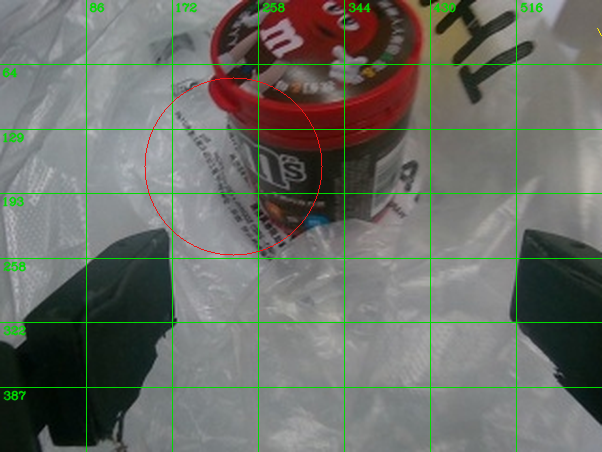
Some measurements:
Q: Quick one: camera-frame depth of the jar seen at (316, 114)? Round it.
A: Approximately 4 inches
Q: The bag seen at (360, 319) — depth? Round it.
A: Approximately 5 inches
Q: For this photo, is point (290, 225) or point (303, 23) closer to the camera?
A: Point (303, 23)
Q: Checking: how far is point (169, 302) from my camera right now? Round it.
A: Approximately 4 inches
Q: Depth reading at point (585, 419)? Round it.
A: Approximately 4 inches
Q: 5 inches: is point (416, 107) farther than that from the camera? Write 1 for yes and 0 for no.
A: 1
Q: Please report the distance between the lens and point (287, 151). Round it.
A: Approximately 5 inches
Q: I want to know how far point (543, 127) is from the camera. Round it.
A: Approximately 5 inches
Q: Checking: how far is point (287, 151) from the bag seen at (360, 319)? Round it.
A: Approximately 2 inches
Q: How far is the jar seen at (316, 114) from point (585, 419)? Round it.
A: Approximately 4 inches
